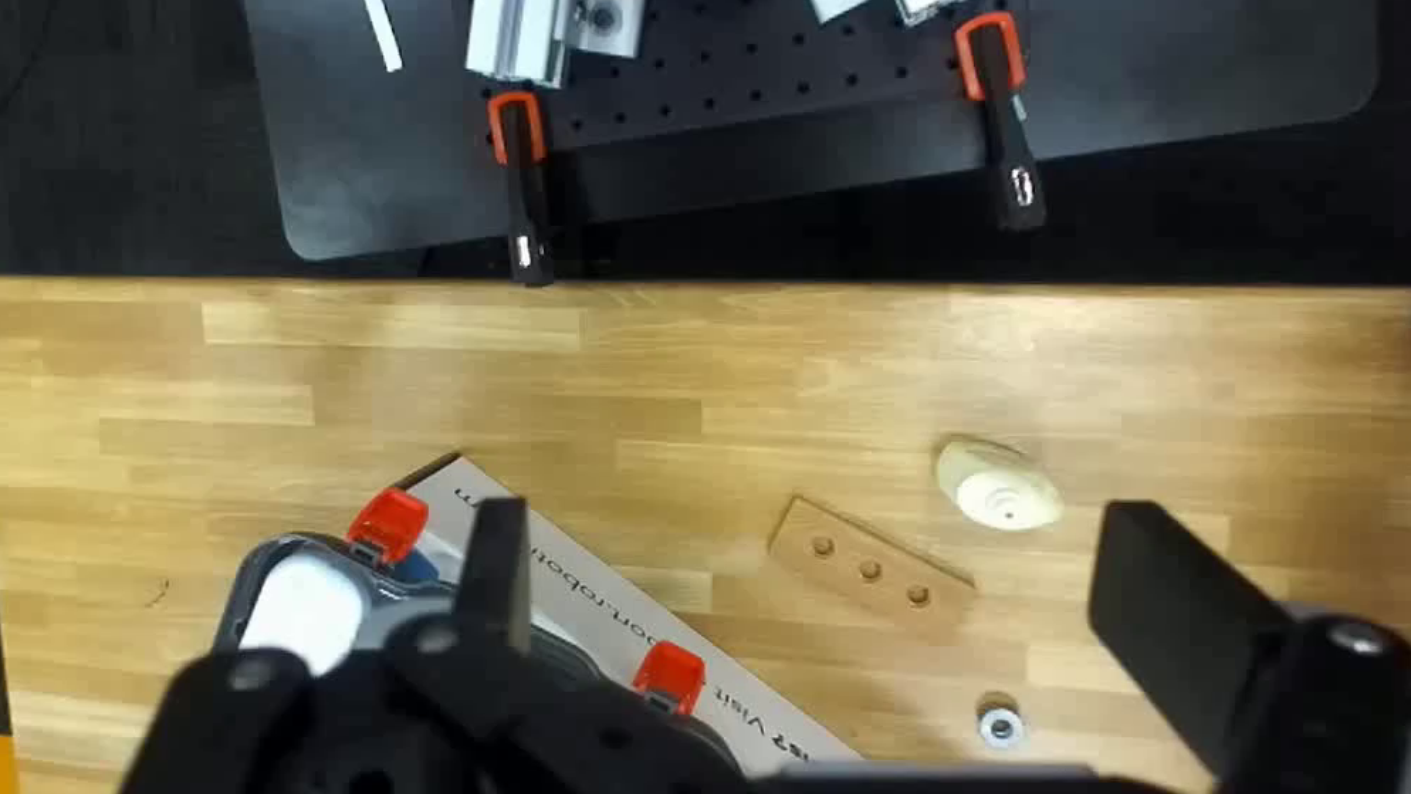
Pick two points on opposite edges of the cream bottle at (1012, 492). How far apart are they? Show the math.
Real size ≈ 7.0 cm
Edges: (932, 465), (1063, 509)
Size in pixels = √((1063 − 932)² + (509 − 465)²) = 138 px
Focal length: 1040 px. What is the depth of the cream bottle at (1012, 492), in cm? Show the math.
Distance from the camera = focal length × real size / size in pixels = 1040 × 7.0 / 138 = 52.8 cm
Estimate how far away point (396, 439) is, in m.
0.68
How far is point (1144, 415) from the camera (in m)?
0.57
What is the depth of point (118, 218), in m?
1.58
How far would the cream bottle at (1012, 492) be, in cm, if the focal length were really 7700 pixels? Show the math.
Distance from the camera = focal length × real size / size in pixels = 7700 × 7.0 / 138 = 390.6 cm
